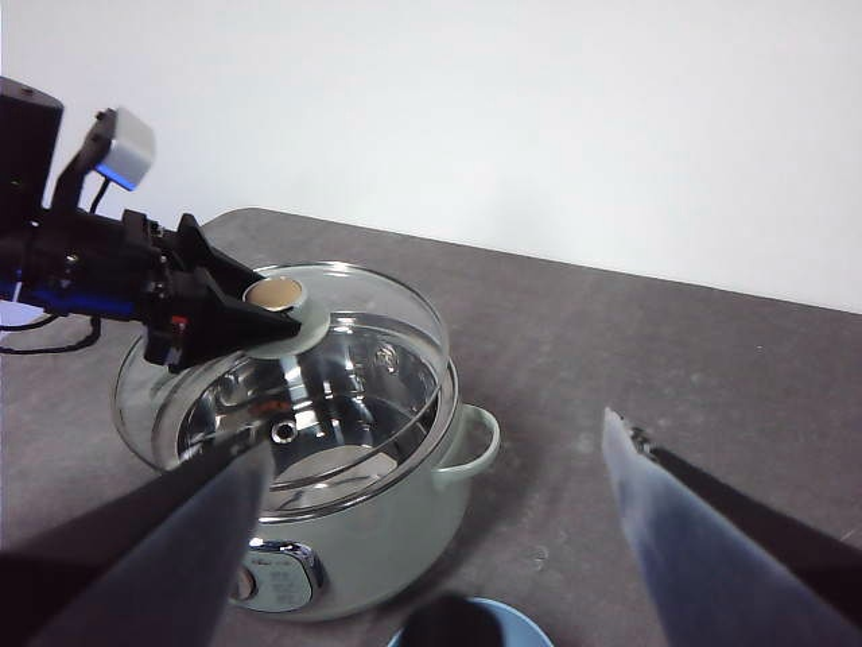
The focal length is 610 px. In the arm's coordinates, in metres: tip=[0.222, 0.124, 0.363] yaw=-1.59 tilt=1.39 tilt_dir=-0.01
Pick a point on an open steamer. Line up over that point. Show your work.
Open steamer: pixel (389, 538)
Going straight down, the gripper lands: below the picture
Gap right in the picture: about -0.040 m
Gap up in the picture: about 0.175 m
Picture right, in the arm's axes = (cos(yaw), sin(yaw)) = (cos(-1.59), sin(-1.59)) = (-0.019, -1.000)
Picture up, in the arm's axes = (-sin(yaw), cos(yaw)) = (1.000, -0.019)
Move = gap right * picture right + gap up * picture up = -0.040 * (-0.019, -1.000) + 0.175 * (1.000, -0.019) = (0.176, 0.037) m
Goal = tip + move = (0.222, 0.124) + (0.176, 0.037) = (0.398, 0.161) m
Length of the move = sqrt(0.176^2 + 0.037^2) = 0.180 m
Already lined up (within 0.02 m)? 0.180 >= 0.02, so no
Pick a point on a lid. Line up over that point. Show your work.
Lid: pixel (323, 363)
Going straight down, the gripper lands: below the picture
Gap right in the picture: about -0.112 m
Gap up in the picture: about 0.345 m
Picture right, in the arm's axes = (cos(yaw), sin(yaw)) = (cos(-1.59), sin(-1.59)) = (-0.019, -1.000)
Picture up, in the arm's axes = (-sin(yaw), cos(yaw)) = (1.000, -0.019)
Move = gap right * picture right + gap up * picture up = -0.112 * (-0.019, -1.000) + 0.345 * (1.000, -0.019) = (0.347, 0.105) m
Goal = tip + move = (0.222, 0.124) + (0.347, 0.105) = (0.569, 0.229) m
Length of the move = sqrt(0.347^2 + 0.105^2) = 0.363 m
Already lined up (within 0.02 m)? 0.363 >= 0.02, so no
